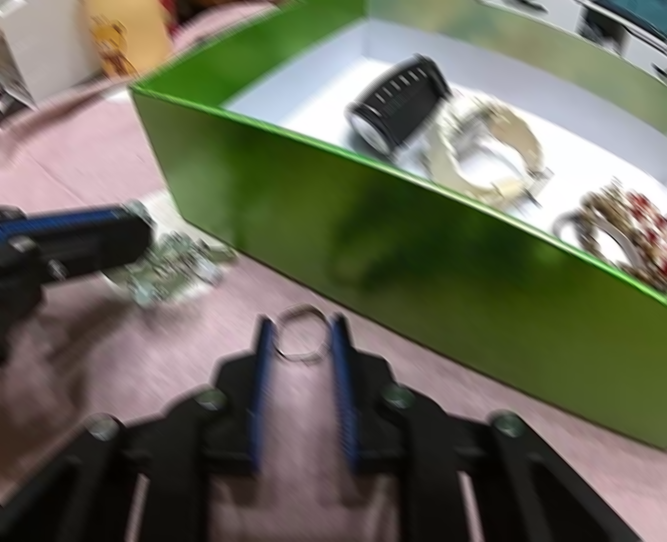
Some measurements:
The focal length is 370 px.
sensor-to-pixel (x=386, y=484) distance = 10.7 cm.
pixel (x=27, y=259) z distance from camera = 7.0 cm.
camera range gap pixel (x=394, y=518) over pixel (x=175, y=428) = 3.2 cm.
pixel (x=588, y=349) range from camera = 8.4 cm.
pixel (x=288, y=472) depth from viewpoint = 10.9 cm.
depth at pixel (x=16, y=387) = 11.2 cm.
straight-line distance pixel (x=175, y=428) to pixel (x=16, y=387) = 12.0 cm.
